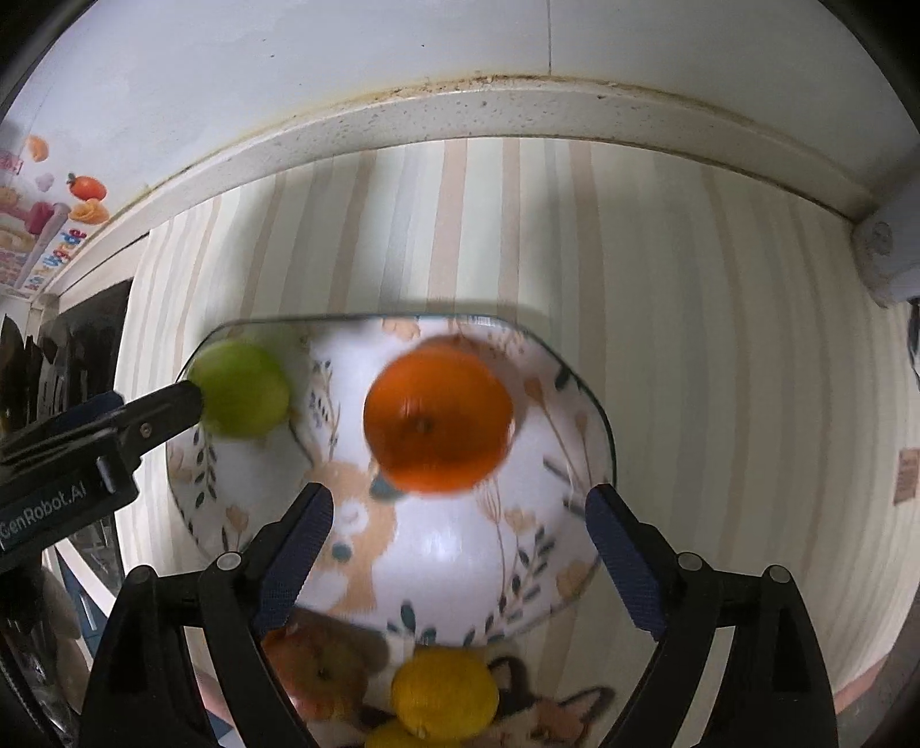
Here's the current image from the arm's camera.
1. would the orange at (439, 413) be more than 0.11 m across
Reply YES or NO.
NO
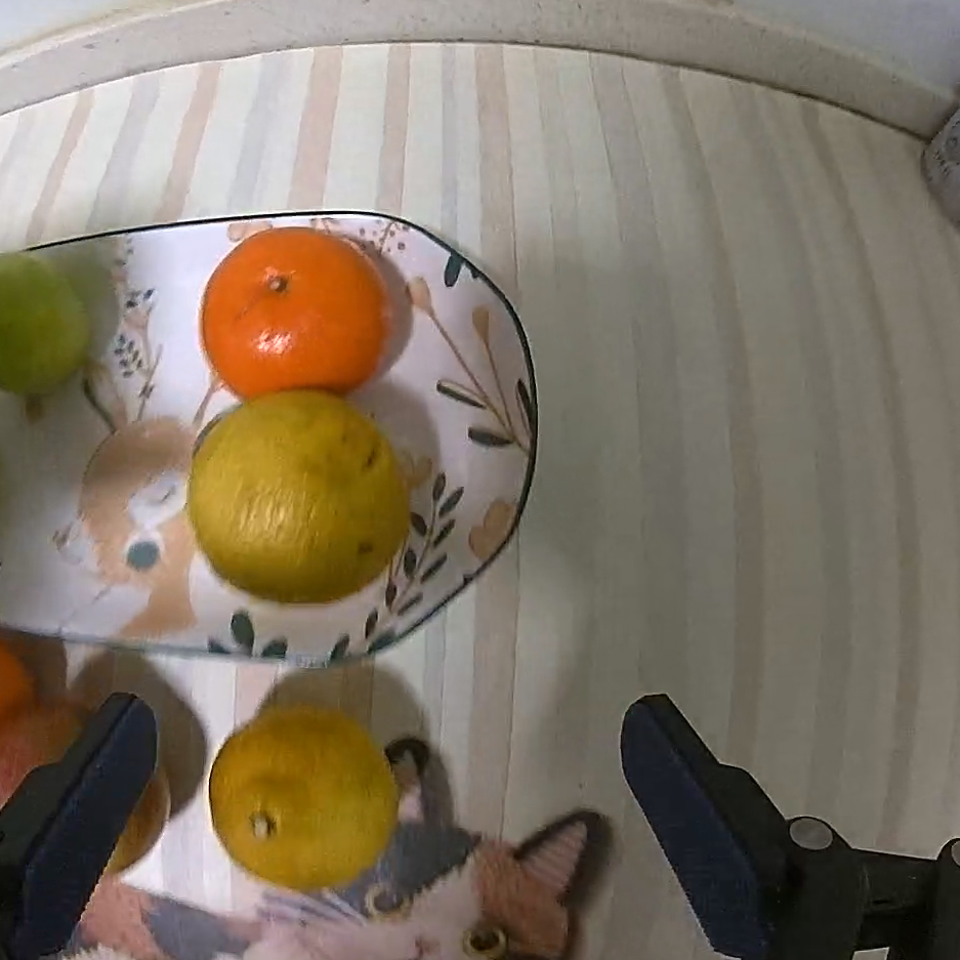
2. would the yellowish fruit at (296, 499) be more than 0.1 m across
Reply YES or NO.
NO
